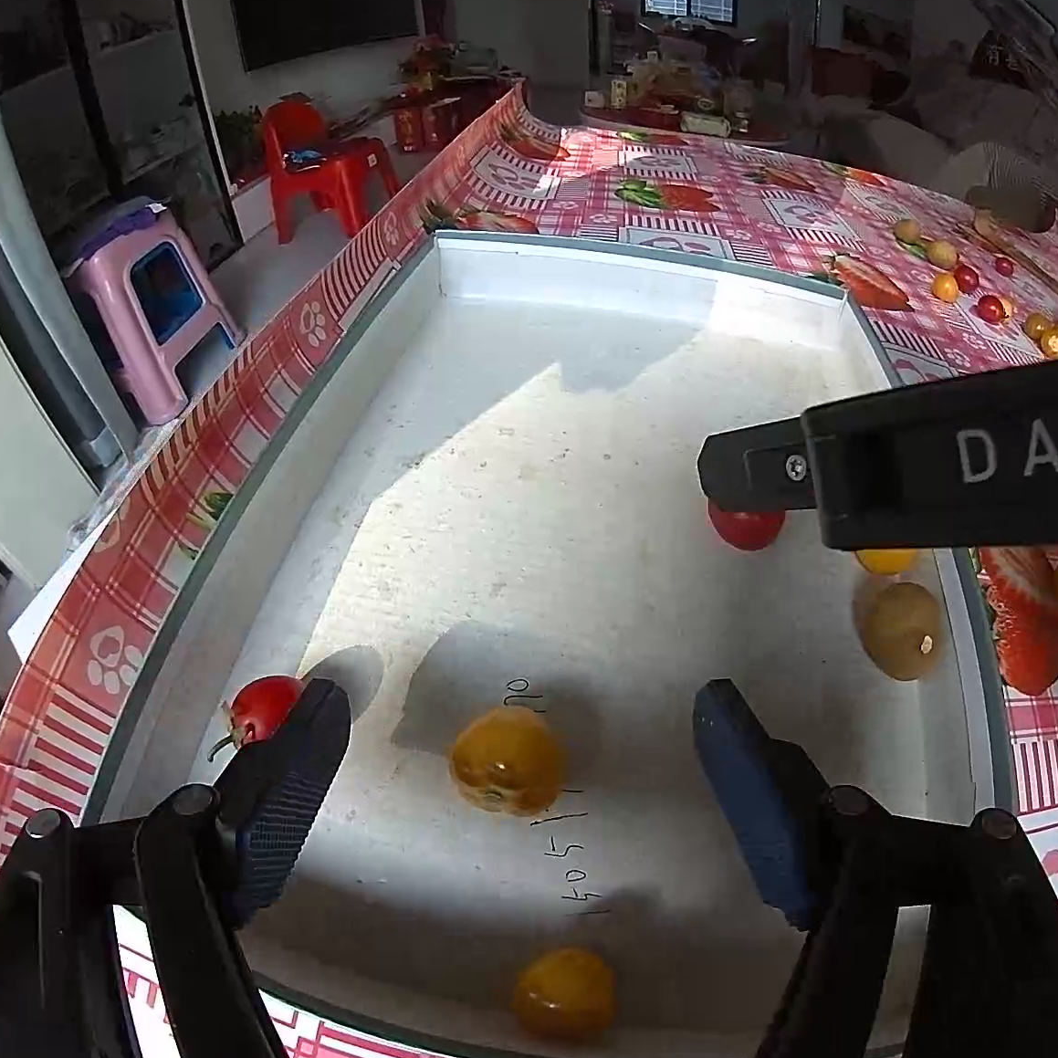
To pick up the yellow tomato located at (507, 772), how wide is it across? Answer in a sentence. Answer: The yellow tomato located at (507, 772) is approximately 2.5 centimetres in width.
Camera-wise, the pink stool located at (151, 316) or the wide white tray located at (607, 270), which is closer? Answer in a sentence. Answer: In the depth comparison of the pink stool located at (151, 316) and the wide white tray located at (607, 270), the closer one is the wide white tray.
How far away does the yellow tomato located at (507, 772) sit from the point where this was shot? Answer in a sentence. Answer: Along the camera's viewing axis, the yellow tomato located at (507, 772) is 10.9 centimetres out.
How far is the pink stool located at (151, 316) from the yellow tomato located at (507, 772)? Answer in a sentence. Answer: The yellow tomato located at (507, 772) lies at a distance from the pink stool located at (151, 316) of about 140.3 centimetres.
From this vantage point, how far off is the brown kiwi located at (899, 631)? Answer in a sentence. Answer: The distance between the lens and the brown kiwi located at (899, 631) is 12.8 centimetres.
